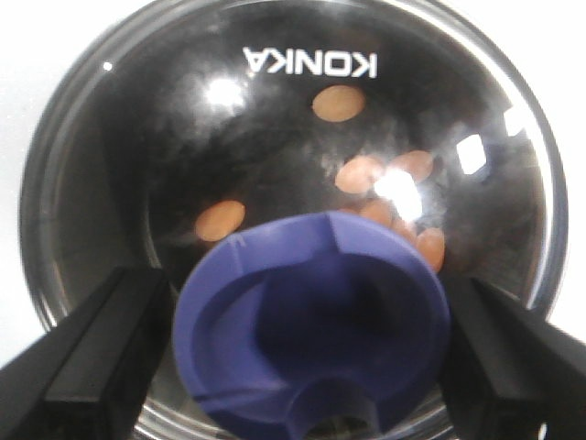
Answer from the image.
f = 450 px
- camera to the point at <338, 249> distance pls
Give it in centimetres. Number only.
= 8.6
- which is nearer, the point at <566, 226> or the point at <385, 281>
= point at <385, 281>
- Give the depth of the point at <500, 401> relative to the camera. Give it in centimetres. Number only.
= 7.3
